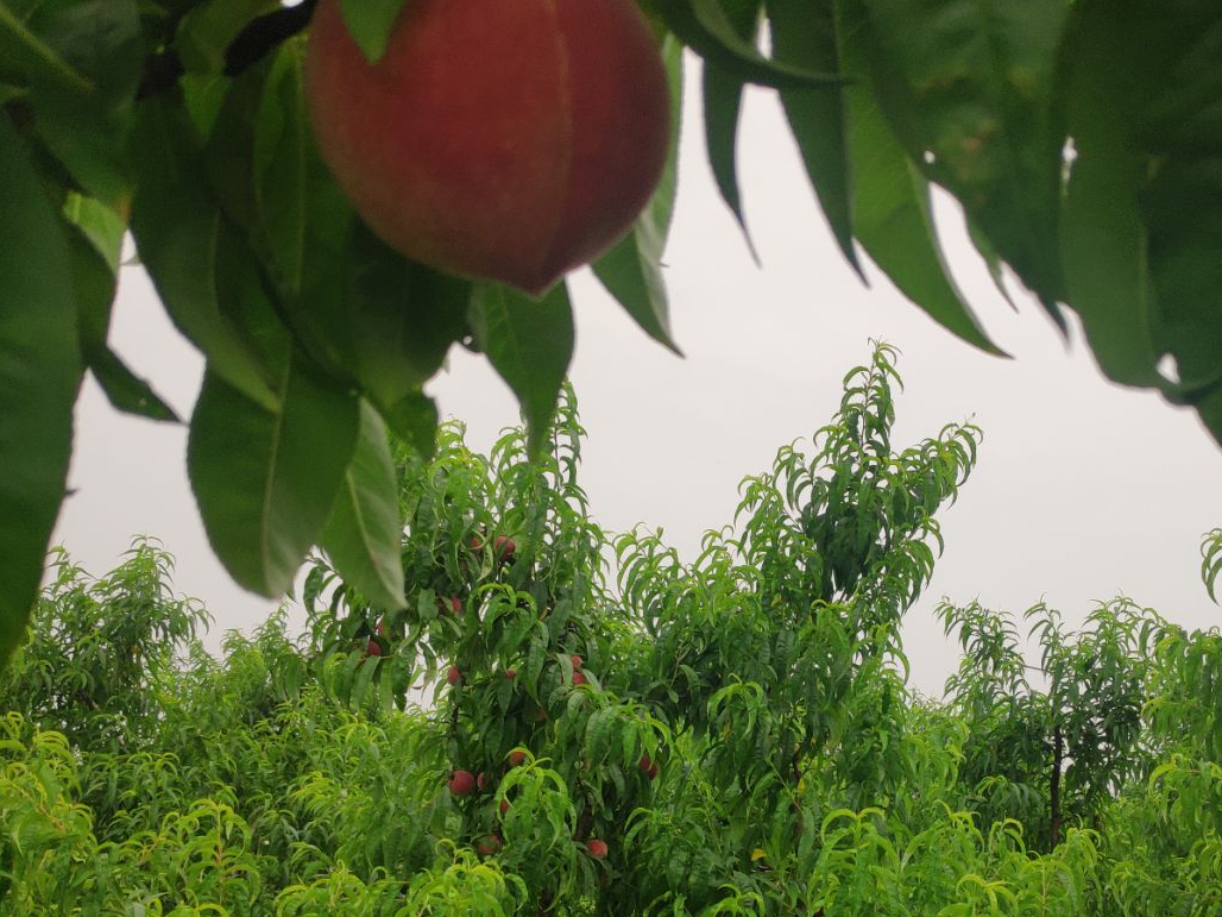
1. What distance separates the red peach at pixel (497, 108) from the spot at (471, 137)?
Around 0.007 metres.
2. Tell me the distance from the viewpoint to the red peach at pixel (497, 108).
Around 0.337 metres.
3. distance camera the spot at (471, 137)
Around 0.337 metres.
